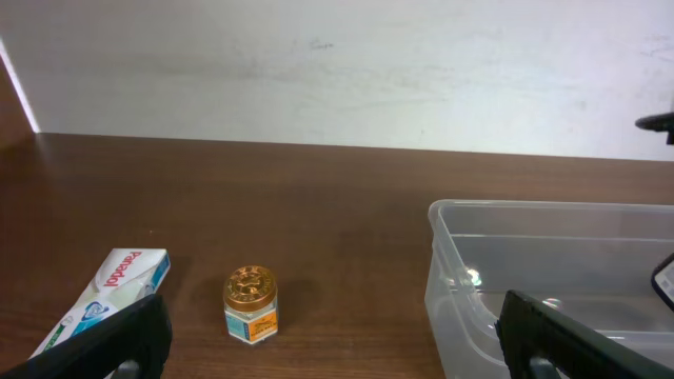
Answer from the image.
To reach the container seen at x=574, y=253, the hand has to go right.
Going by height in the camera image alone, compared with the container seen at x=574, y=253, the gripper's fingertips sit lower.
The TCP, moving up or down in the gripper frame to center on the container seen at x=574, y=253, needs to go 115 mm down.
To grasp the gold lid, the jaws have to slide left.
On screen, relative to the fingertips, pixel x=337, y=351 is lower.
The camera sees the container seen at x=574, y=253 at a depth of 308 mm.
